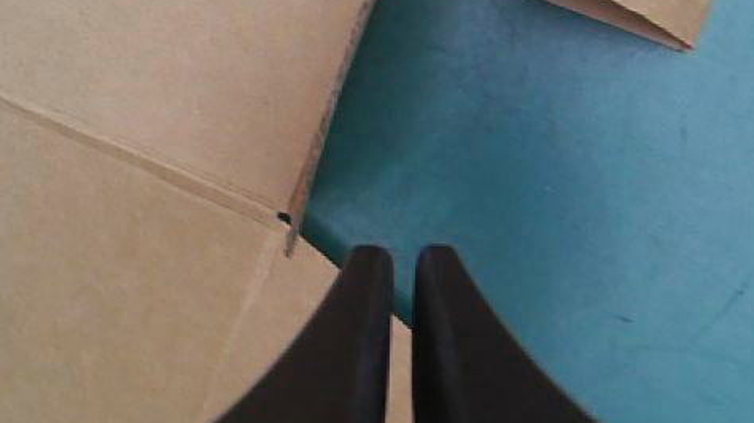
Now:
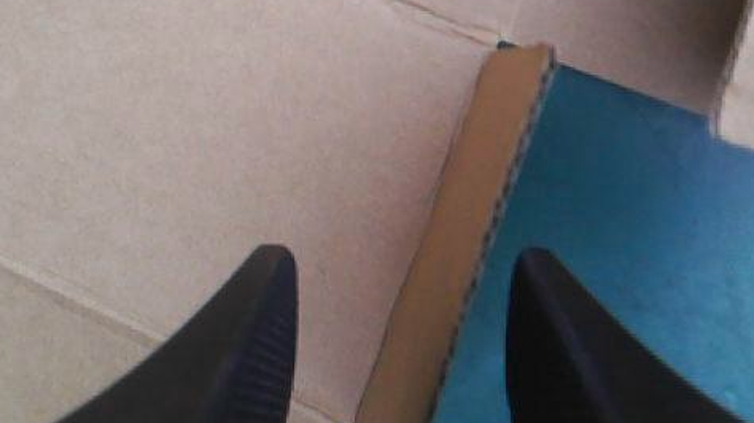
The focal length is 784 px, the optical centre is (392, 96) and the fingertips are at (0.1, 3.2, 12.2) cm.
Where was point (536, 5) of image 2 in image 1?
out of view
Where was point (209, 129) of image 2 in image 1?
[183, 4]
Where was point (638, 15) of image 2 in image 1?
out of view
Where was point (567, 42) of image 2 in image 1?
out of view
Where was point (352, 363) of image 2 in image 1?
[287, 167]
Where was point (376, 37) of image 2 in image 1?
out of view
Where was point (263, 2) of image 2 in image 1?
out of view
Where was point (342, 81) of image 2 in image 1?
out of view
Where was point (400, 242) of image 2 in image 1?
[323, 83]
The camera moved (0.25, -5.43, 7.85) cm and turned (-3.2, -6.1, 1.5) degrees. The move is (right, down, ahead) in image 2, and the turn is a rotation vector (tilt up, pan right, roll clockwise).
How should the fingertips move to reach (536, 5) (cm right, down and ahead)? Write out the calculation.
Match in image 1: out of view, so can't triangulate
Depth by eye ~ 18.1 cm
Right of the camera = (x - centre x) * depth / focal length = (536 - 392) * 18.1 / 784 = 3.3 cm
Down from the camera = (y - centre y) * depth / focal length = (5 - 96) * 18.1 / 784 = -2.1 cm
Offset = (right, down, depth) - fingertips = (3.3, -2.1, 18.1) - (0.1, 3.2, 12.2) = (3.2, -5.3, 5.9) cm
Between the fingers? no
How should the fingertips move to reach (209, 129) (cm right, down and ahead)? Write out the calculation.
Match in image 1: (183, 4)
Lens distortion: small
Corrected for the turn = (183, 4) rotated by (3.2, 6.1, -1.5) degrees = (266, -34)
Disparity in y = -34 - 129 = -163 px
Pixels from centre = -34 - 96 = -130 px
Depth = (focal length * move down - pixels from centre * move ahead) / disparity = (784 * (-5.43) - (-130) * 7.85) / (-163) = (-4257.12 - (-1020.5)) / (-163) = -3236.62 / (-163) = 19.9 cm
Right of the camera = (x - centre x) * depth / focal length = (209 - 392) * 19.9 / 784 = -4.6 cm
Down from the camera = (y - centre y) * depth / focal length = (129 - 96) * 19.9 / 784 = 0.8 cm
Offset = (right, down, depth) - fingertips = (-4.6, 0.8, 19.9) - (0.1, 3.2, 12.2) = (-4.7, -2.4, 7.7) cm
Between the fingers? no
